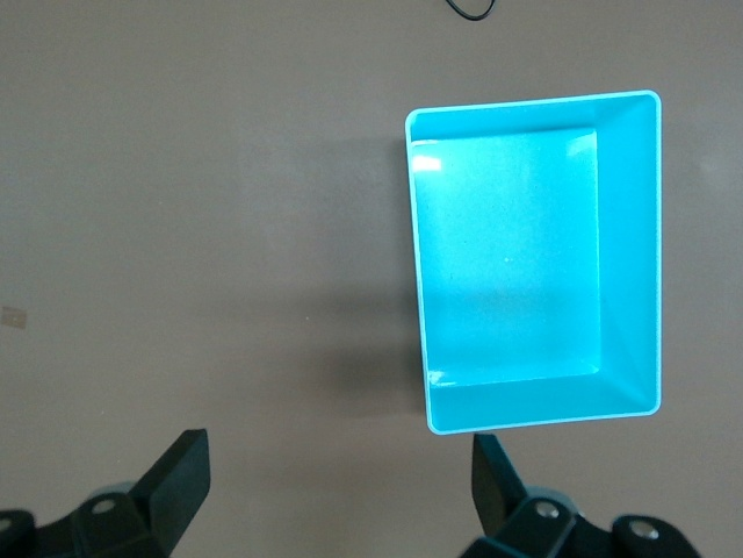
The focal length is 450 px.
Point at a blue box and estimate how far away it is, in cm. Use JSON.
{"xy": [535, 194], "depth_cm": 52.8}
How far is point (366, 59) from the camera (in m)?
0.51
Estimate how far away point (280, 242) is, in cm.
53.0
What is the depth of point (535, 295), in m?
0.54
